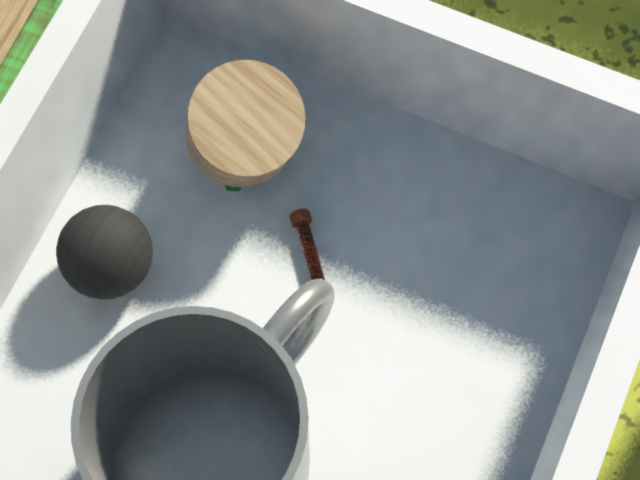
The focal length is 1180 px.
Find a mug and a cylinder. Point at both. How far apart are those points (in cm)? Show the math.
Mug: at (201, 395), depth ≈ 48.9 cm
Cylinder: at (244, 123), depth ≈ 48.2 cm
Gap in the image plane ≈ 11.3 cm
Depth gap = 48.9 - 48.2 = 0.7 cm
Total distance = sqrt(gap in the image plane^2 + depth gap^2) = sqrt(11.3^2 + 0.7^2) = 11.3 cm
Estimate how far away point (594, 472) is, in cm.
41.0
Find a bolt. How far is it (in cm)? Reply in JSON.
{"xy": [307, 241], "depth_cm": 51.0}
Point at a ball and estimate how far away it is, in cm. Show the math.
Location: (104, 252)
Edge pixels: (70, 218), (137, 285)
Span in the image = sqrt((137 - 70)^2 + (285 - 218)^2) = 95 px
True span ≈ 3.9 cm
Distance = focal length * true span / span in the image = 1180 * 3.9 / 95 = 48.4 cm
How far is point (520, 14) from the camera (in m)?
0.562
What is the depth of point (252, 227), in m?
0.520
